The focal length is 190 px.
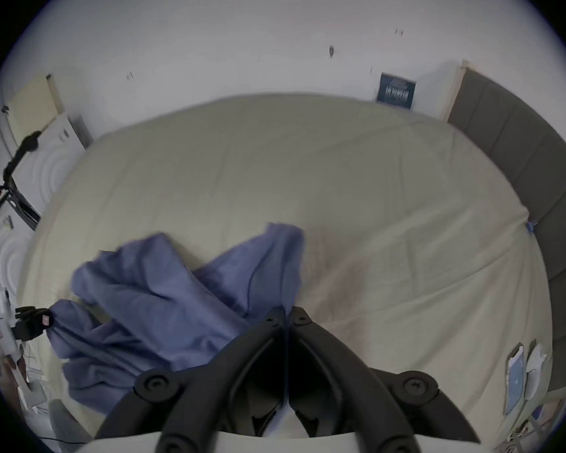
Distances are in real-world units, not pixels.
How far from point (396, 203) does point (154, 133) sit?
0.769 meters

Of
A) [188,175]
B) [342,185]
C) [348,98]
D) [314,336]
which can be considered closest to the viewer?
[314,336]

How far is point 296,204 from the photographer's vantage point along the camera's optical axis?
10.96 inches

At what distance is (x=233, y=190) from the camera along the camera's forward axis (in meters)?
0.306

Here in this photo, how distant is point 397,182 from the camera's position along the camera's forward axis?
0.962 feet

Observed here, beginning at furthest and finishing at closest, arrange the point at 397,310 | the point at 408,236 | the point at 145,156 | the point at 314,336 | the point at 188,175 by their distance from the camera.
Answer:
1. the point at 145,156
2. the point at 188,175
3. the point at 408,236
4. the point at 397,310
5. the point at 314,336

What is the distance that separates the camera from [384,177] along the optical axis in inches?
11.89

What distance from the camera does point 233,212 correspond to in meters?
0.279

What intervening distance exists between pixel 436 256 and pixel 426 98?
86.1cm

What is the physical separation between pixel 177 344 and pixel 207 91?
0.936 m

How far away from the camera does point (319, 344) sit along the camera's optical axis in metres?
0.068

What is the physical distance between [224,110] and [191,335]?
2.125 ft

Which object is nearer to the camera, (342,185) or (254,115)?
(342,185)

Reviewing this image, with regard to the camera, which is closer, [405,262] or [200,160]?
[405,262]

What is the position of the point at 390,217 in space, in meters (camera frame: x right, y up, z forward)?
(0.164, 0.014, 0.254)

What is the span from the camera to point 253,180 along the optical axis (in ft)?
1.032

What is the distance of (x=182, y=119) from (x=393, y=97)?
0.887 m

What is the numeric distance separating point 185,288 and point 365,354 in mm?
211

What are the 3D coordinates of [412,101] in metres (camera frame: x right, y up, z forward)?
(0.594, 0.589, 0.597)

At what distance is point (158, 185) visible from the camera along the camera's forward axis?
0.335 meters

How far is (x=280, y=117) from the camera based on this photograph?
0.465 metres

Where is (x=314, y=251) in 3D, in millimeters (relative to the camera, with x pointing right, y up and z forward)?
(40, -32, 235)

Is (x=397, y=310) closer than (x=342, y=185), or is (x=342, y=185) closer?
(x=397, y=310)
